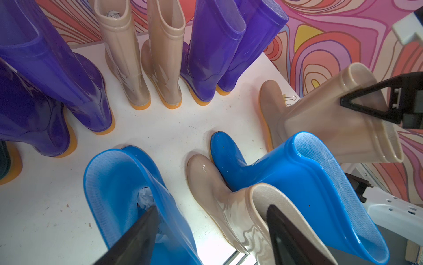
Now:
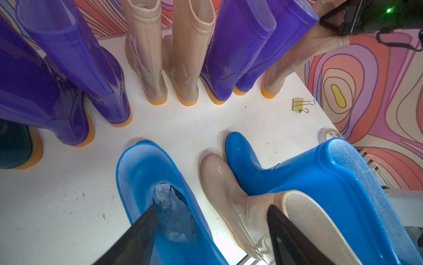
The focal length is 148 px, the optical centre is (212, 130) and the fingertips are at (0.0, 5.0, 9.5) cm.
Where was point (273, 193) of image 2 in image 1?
[246, 187]
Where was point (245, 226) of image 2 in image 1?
[229, 223]
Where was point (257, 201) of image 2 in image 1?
[235, 197]
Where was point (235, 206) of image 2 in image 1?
[220, 204]
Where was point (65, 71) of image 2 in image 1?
[36, 84]
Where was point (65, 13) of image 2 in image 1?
[30, 26]
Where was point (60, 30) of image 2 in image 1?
[24, 43]
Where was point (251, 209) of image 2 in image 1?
[232, 204]
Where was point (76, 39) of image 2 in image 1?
[42, 51]
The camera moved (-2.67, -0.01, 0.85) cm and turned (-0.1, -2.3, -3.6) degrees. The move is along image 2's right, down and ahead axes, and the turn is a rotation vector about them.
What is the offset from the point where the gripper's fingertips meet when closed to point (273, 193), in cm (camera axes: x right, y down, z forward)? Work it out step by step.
Same point in image 1: (246, 187)
Lens distortion: small
Corrected for the turn = (246, 187) rotated by (0.1, 2.3, 3.6) degrees = (249, 189)
Parallax in x = 249 - 273 = -24 px
Pixels from centre = 249 - 212 = 37 px
Depth = (focal length * move right - pixels from centre * move ahead) / parallax = (148 * (-2.67) - 37 * 0.85) / (-24) = (-395.16 - 31.45) / (-24) = -426.61 / (-24) = 17.8 cm
Right of the camera ≈ 7.4 cm
Down from the camera ≈ 7.1 cm
Offset = (right, down, depth) - fingertips = (7.4, 7.1, 17.8) - (0.0, 5.0, 9.5) = (7.4, 2.1, 8.3) cm
Between the fingers? no
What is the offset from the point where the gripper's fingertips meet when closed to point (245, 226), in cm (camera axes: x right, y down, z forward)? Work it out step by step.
Same point in image 1: (229, 223)
Lens distortion: small
Corrected for the turn = (229, 223) rotated by (0.1, 2.3, 3.6) degrees = (229, 224)
Parallax in x = 229 - 245 = -16 px
Pixels from centre = 229 - 212 = 17 px
Depth = (focal length * move right - pixels from centre * move ahead) / parallax = (148 * (-2.67) - 17 * 0.85) / (-16) = (-395.16 - 14.45) / (-16) = -409.61 / (-16) = 25.6 cm
Right of the camera ≈ 5.8 cm
Down from the camera ≈ 15.6 cm
Offset = (right, down, depth) - fingertips = (5.8, 15.6, 25.6) - (0.0, 5.0, 9.5) = (5.8, 10.6, 16.1) cm
Between the fingers? no
